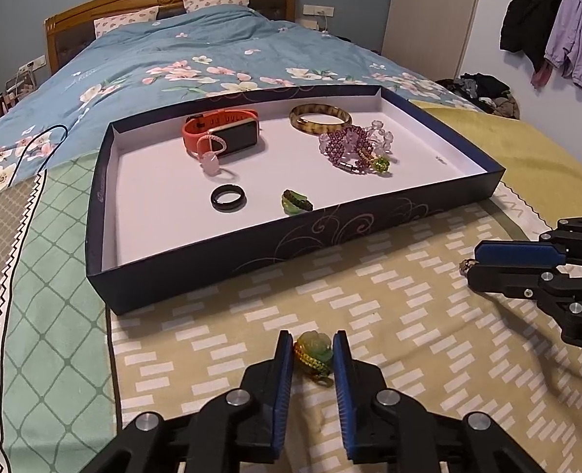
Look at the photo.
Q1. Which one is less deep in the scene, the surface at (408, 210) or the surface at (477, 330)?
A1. the surface at (477, 330)

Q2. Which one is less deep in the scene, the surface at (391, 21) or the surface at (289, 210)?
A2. the surface at (289, 210)

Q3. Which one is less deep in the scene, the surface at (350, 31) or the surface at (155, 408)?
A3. the surface at (155, 408)

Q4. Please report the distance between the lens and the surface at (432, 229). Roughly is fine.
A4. about 190 millimeters

